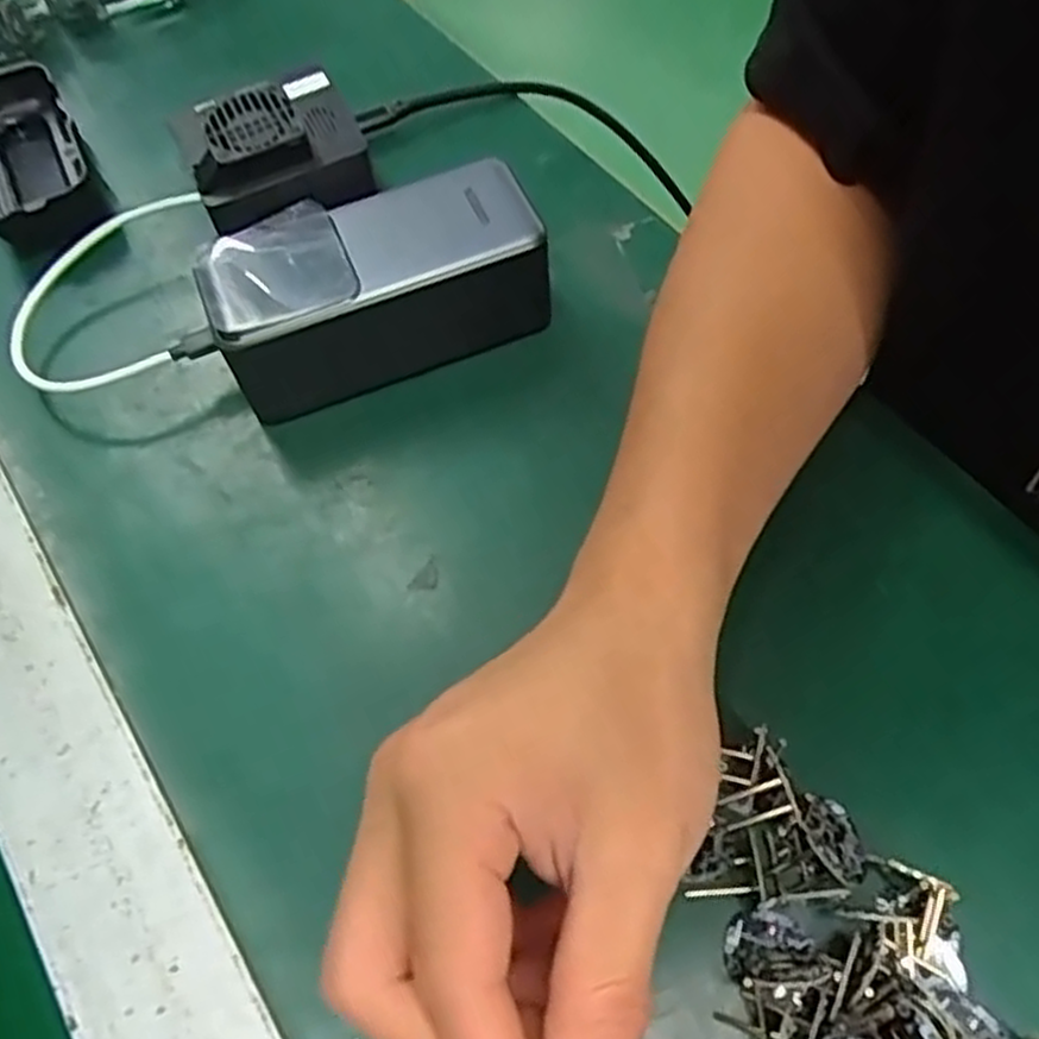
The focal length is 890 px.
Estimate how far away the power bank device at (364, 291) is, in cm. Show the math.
Edge pixels: (178, 353), (541, 223)
True size: about 15.4 cm
Size in the image = sqrt((541 - 178)^2 + (353 - 223)^2) = 386 px
Distance from the camera = focal length * true size / size in the image = 890 * 15.4 / 386 = 35.5 cm
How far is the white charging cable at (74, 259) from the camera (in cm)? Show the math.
Edge pixels: (199, 194), (22, 379)
True size: about 10.9 cm
Size in the image = sqrt((199 - 22)^2 + (379 - 194)^2) = 256 px
Distance from the camera = focal length * true size / size in the image = 890 * 10.9 / 256 = 37.9 cm
